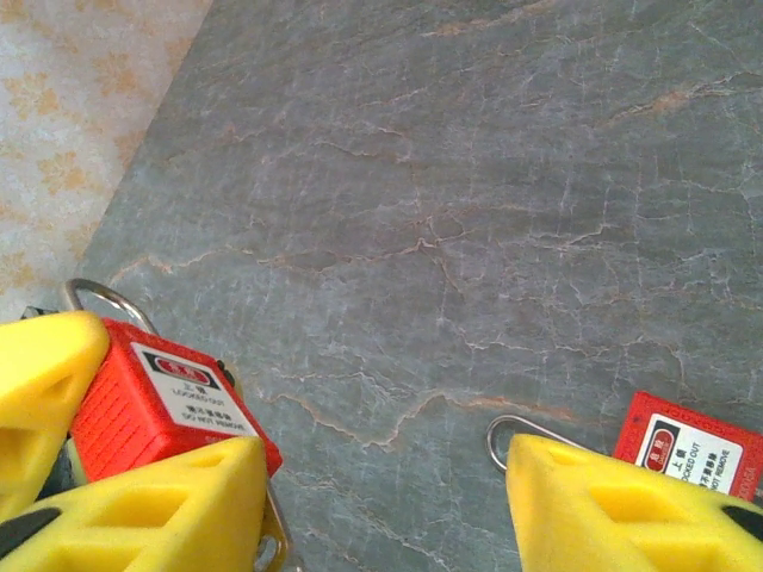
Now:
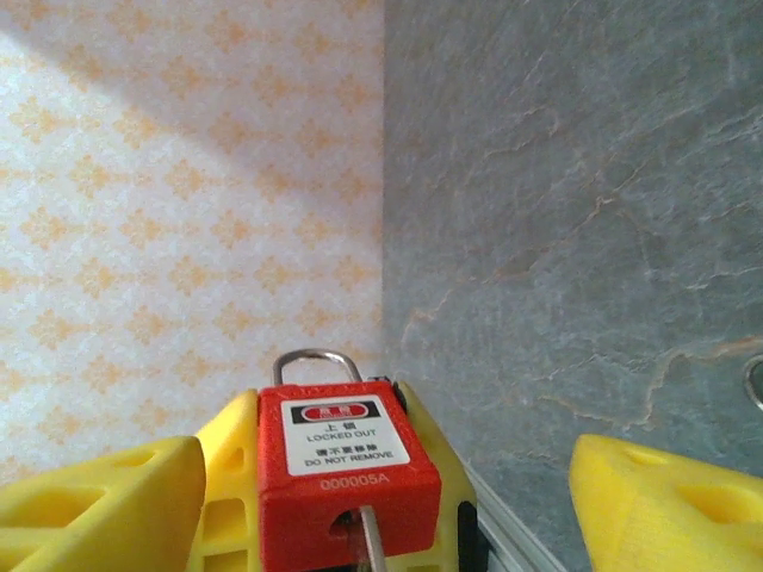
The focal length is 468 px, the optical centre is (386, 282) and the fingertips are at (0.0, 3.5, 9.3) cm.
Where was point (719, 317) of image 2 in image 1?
[484, 376]
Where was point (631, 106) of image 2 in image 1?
[481, 180]
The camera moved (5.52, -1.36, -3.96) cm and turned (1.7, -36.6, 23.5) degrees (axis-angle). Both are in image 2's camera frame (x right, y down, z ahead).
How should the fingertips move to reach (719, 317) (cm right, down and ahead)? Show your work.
In image 1: (484, 376)
Lens distortion: small
Corrected for the turn = (484, 376) rotated by (-1.7, 36.6, -23.5) degrees = (965, 287)
Disparity in x = 965 - 719 = 246 px
Pixels from centre = 965 - 386 = 579 px
Depth = (focal length * move right - pixels from centre * move ahead) / disparity = (468 * 5.52 - 579 * (-3.96)) / 246 = (2583.36 - (-2292.84)) / 246 = 4876.2 / 246 = 19.8 cm
Right of the camera ~ 14.3 cm
Down from the camera ~ 1.5 cm
From the fingertips = (right, down, depth) - fingertips = (14.3, 1.5, 19.8) - (0.0, 3.5, 9.3) = (14.3, -2.0, 10.5) cm
Between the fingers? no
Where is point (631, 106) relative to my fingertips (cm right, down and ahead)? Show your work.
In image 1: (481, 180)
Lens distortion: small
Corrected for the turn = (481, 180) rotated by (-1.7, 36.6, -23.5) degrees = (809, 38)
Disparity in x = 809 - 631 = 178 px
Pixels from centre = 809 - 386 = 423 px
Depth = (focal length * move right - pixels from centre * move ahead) / disparity = (468 * 5.52 - 423 * (-3.96)) / 178 = (2583.36 - (-1675.08)) / 178 = 4258.44 / 178 = 23.9 cm
Right of the camera ~ 12.7 cm
Down from the camera ~ -9.1 cm
From the fingertips = (right, down, depth) - fingertips = (12.7, -9.1, 23.9) - (0.0, 3.5, 9.3) = (12.7, -12.6, 14.6) cm
Between the fingers? no
